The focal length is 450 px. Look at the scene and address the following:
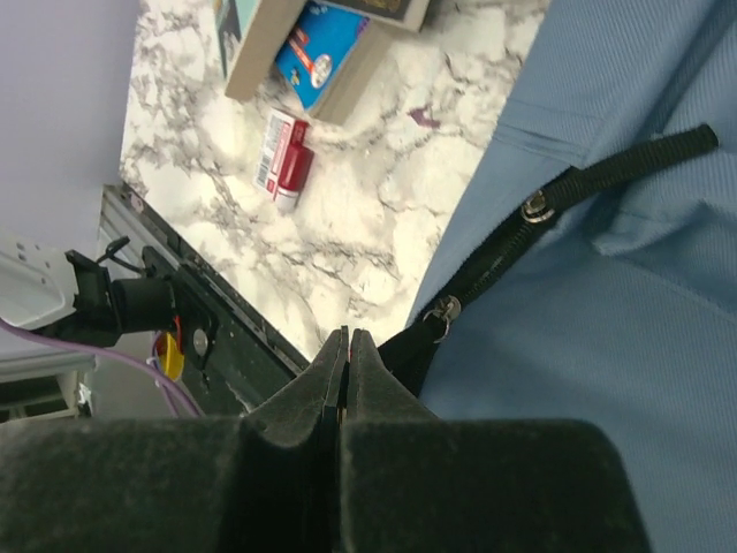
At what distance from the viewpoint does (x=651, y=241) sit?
17.2 centimetres

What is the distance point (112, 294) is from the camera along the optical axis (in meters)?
0.477

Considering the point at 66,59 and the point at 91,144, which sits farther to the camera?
the point at 91,144

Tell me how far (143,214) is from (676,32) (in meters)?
0.629

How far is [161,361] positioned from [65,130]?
0.361 metres

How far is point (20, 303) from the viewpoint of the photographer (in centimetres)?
38.1

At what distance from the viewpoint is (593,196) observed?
154 mm

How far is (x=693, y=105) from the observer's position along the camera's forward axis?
0.151 m

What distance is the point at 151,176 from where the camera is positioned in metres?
0.583

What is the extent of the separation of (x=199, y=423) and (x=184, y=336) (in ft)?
1.743

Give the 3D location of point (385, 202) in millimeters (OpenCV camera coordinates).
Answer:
(9, -53, 309)

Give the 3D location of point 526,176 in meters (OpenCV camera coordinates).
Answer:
(0.057, -0.038, 0.166)

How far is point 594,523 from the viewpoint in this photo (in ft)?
0.092

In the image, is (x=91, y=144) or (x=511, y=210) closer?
(x=511, y=210)

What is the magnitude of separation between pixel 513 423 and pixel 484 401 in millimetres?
195

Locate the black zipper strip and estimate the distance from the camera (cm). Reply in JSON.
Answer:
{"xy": [576, 183], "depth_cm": 14.8}

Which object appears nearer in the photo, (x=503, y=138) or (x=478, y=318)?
(x=503, y=138)

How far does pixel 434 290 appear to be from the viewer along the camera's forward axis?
0.173 m
